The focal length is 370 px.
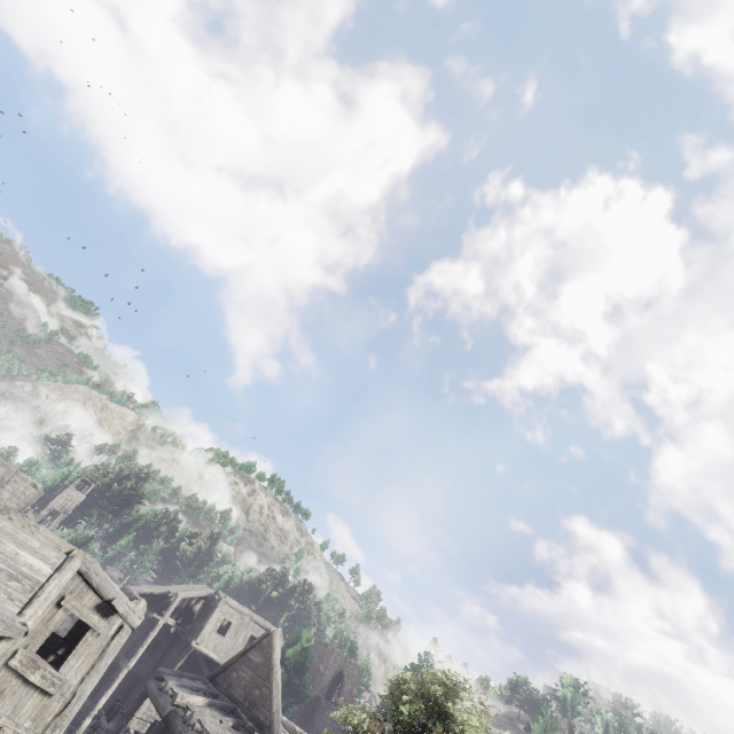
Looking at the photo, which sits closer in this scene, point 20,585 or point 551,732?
point 20,585

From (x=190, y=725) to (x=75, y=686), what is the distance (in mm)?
6754

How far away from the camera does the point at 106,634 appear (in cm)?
963

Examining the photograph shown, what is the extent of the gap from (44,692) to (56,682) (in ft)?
0.87

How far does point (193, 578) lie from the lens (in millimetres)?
60250

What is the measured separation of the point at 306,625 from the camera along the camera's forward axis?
31891 millimetres

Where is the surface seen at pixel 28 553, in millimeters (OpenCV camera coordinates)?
(-8167, 4491, 8844)

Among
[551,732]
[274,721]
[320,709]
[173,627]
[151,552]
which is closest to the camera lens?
[274,721]

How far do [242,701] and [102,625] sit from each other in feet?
32.8

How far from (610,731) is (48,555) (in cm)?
10823

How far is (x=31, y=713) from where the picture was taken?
8.47 m

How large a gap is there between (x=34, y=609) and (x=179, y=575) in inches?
2630

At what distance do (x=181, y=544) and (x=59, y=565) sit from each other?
6203 cm

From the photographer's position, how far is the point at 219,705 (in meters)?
15.4

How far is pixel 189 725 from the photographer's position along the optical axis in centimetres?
1329

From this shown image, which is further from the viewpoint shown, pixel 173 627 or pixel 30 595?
pixel 173 627

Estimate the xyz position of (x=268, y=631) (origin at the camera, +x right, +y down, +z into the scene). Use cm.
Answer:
(-480, 1294, 1797)

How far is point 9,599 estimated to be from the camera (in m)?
7.61

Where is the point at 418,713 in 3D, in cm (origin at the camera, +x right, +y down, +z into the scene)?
(126, 855, 905)

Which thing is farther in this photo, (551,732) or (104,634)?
(551,732)

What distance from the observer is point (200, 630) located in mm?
25141

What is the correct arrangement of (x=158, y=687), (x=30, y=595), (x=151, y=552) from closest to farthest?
(x=30, y=595), (x=158, y=687), (x=151, y=552)

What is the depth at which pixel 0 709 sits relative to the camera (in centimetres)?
824
